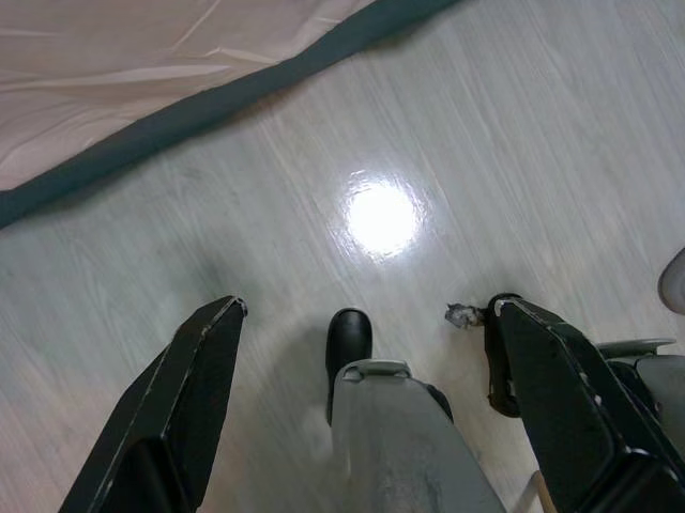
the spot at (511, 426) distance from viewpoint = 67.2 cm.
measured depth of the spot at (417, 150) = 65.0 cm.
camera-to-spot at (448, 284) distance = 66.0 cm.
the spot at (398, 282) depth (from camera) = 65.6 cm.
